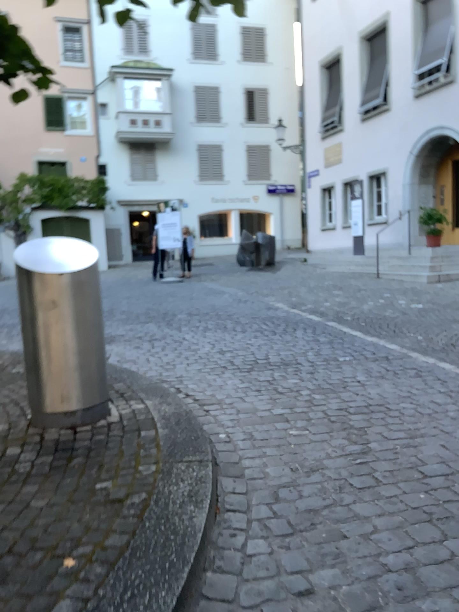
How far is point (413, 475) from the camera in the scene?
108 inches

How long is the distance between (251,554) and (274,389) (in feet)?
7.34

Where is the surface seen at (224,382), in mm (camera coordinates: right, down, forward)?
(-33, 718, 4449)

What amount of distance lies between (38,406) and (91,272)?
0.87m

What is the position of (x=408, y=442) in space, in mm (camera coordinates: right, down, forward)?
(1105, 877, 3160)

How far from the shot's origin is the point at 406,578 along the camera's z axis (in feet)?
6.37

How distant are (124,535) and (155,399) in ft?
5.98

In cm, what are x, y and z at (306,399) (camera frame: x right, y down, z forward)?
(60, 78, 400)

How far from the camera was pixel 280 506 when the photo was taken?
7.90ft

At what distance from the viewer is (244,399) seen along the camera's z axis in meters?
4.01

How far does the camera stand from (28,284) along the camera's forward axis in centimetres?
316

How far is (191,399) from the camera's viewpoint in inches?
155

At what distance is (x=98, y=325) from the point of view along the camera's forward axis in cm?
328

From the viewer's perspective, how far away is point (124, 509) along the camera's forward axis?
2236 mm

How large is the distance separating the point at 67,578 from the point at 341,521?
3.89 ft

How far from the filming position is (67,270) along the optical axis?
3080 mm

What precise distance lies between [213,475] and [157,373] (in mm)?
2183

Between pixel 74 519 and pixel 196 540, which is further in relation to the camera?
pixel 74 519

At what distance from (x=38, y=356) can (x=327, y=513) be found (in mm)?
1872
